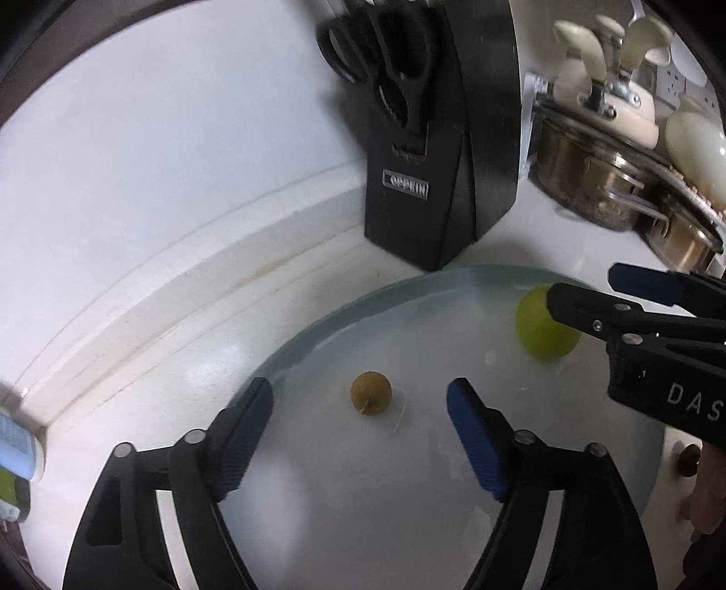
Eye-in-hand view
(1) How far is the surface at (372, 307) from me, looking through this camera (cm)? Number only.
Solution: 17.7
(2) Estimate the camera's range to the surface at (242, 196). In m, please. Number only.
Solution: 0.200
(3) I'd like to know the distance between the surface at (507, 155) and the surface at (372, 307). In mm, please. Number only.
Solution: 181
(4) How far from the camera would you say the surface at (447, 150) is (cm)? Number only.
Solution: 15.2
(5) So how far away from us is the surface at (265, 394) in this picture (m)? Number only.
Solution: 0.101
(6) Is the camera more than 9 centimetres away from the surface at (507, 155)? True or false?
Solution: true
